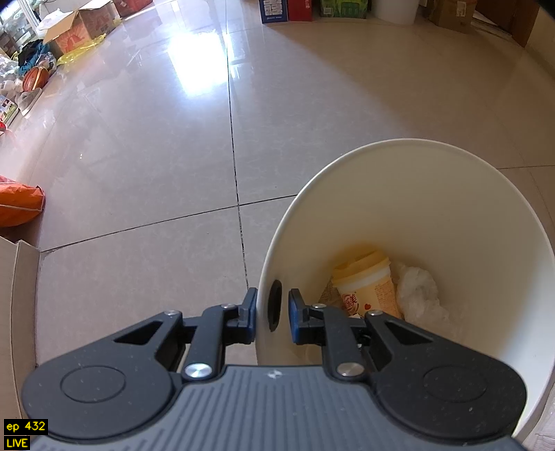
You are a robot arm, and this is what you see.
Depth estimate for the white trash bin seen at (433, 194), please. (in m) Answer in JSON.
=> {"estimate_m": 0.191}
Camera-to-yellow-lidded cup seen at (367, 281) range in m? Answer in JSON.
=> {"estimate_m": 0.315}
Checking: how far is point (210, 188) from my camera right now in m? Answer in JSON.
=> {"estimate_m": 0.501}
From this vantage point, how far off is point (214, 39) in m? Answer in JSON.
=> {"estimate_m": 0.775}
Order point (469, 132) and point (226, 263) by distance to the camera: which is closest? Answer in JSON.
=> {"estimate": "point (226, 263)"}
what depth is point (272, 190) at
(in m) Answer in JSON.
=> {"estimate_m": 0.486}
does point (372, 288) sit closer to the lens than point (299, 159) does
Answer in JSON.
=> {"estimate": true}
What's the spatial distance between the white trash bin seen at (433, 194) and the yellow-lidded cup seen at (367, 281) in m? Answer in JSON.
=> {"estimate_m": 0.157}
